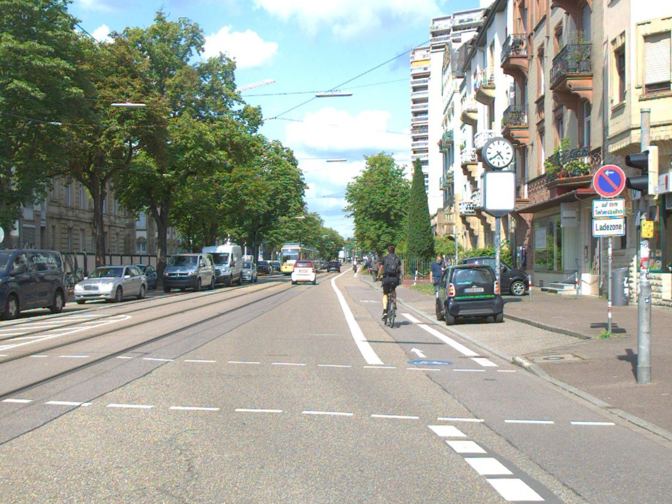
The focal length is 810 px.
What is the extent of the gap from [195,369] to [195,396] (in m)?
2.49

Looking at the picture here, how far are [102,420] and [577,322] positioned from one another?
41.9 ft

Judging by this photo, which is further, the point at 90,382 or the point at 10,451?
the point at 90,382

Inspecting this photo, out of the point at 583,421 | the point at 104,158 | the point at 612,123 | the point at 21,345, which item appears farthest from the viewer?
the point at 104,158

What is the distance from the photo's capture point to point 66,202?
6362 centimetres

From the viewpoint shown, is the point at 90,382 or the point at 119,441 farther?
the point at 90,382

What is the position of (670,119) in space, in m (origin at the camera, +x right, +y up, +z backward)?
(8.81, 3.33, -21.66)

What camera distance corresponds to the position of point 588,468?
6078mm

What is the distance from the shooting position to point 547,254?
3704 centimetres

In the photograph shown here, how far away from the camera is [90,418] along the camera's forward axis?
7.74 meters

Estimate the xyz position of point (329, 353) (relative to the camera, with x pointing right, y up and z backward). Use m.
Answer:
(-0.11, -1.66, -13.88)

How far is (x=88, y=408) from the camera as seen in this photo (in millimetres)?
8289

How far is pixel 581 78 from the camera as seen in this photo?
30.0 metres

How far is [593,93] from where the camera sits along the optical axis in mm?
29980

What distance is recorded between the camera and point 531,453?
6588 millimetres

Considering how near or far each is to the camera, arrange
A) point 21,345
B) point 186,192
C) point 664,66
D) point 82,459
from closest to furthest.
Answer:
1. point 82,459
2. point 21,345
3. point 664,66
4. point 186,192

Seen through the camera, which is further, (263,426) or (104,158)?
(104,158)

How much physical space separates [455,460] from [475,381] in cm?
449

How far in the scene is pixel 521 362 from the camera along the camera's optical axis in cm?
1289

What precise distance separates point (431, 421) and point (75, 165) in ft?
116

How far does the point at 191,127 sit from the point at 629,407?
42132mm

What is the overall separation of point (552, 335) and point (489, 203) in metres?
9.54

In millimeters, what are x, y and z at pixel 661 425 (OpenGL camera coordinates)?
(3111, -1579, -7814)
